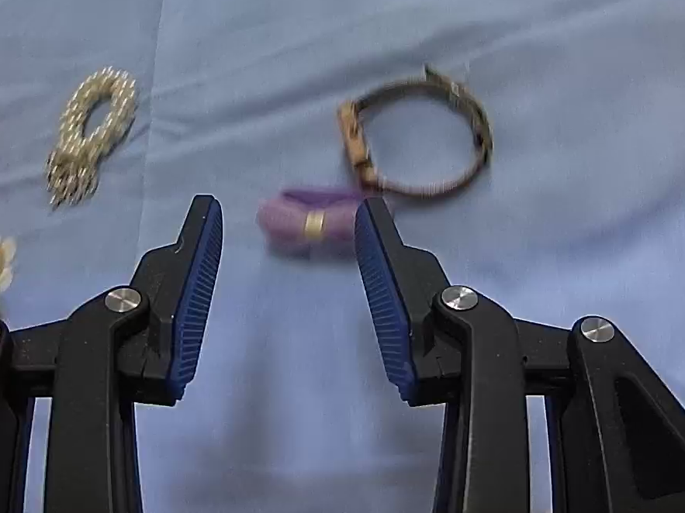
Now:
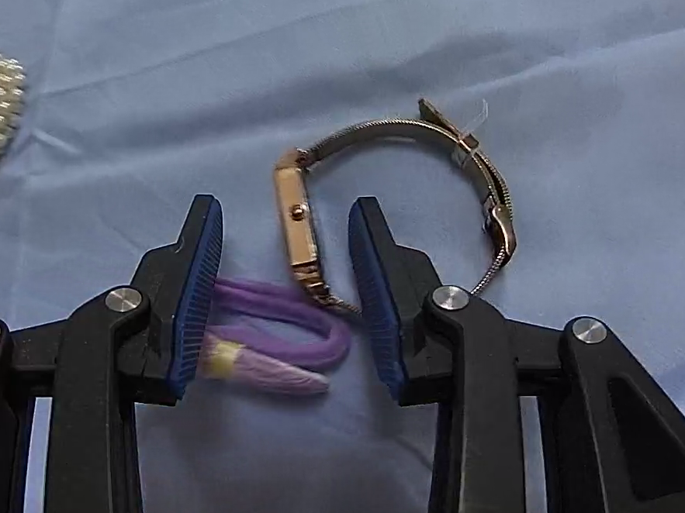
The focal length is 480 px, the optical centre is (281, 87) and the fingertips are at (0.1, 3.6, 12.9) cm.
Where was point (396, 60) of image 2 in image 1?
[409, 45]
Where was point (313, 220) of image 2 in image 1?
[362, 147]
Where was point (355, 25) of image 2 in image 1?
[380, 27]
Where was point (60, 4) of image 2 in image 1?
[157, 31]
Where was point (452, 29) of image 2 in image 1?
[445, 23]
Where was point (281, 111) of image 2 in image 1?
[334, 85]
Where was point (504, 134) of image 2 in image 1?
[484, 81]
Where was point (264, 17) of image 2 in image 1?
[317, 27]
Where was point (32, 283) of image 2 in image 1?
[156, 226]
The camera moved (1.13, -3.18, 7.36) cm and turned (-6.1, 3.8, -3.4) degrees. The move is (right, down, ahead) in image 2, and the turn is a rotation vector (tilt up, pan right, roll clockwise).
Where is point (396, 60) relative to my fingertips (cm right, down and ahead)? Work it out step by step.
In image 1: (409, 45)
Lens distortion: small
Corrected for the turn = (409, 45) rotated by (6.1, -3.8, 3.4) degrees = (381, 1)
Parallax in y = 1 - 60 = -59 px
Pixels from centre = 1 - 87 = -86 px
Depth = (focal length × move down - pixels from centre × move ahead) / parallax = (480 × (-3.18) - (-86) × 7.36) / (-59) = (-1526.4 - (-632.96)) / (-59) = -893.44 / (-59) = 15.1 cm
Right of the camera = (x - centre x) × depth / focal length = (396 - 281) × 15.1 / 480 = 3.6 cm
Down from the camera = (y - centre y) × depth / focal length = (60 - 87) × 15.1 / 480 = -0.8 cm
From the fingertips = (right, down, depth) - fingertips = (3.6, -0.8, 15.1) - (0.1, 3.6, 12.9) = (3.5, -4.4, 2.2) cm
Between the fingers? no
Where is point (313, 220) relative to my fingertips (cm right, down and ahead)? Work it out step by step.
In image 1: (362, 147)
Lens distortion: small
Corrected for the turn = (362, 147) rotated by (6.1, -3.8, 3.4) degrees = (327, 99)
Parallax in y = 99 - 220 = -121 px
Pixels from centre = 99 - 87 = 12 px
Depth = (focal length × move down - pixels from centre × move ahead) / parallax = (480 × (-3.18) - 12 × 7.36) / (-121) = (-1526.4 - 88.32) / (-121) = -1614.72 / (-121) = 13.3 cm
Right of the camera = (x - centre x) × depth / focal length = (313 - 281) × 13.3 / 480 = 0.9 cm
Down from the camera = (y - centre y) × depth / focal length = (220 - 87) × 13.3 / 480 = 3.7 cm
From the fingertips = (right, down, depth) - fingertips = (0.9, 3.7, 13.3) - (0.1, 3.6, 12.9) = (0.8, 0.1, 0.4) cm
Between the fingers? yes
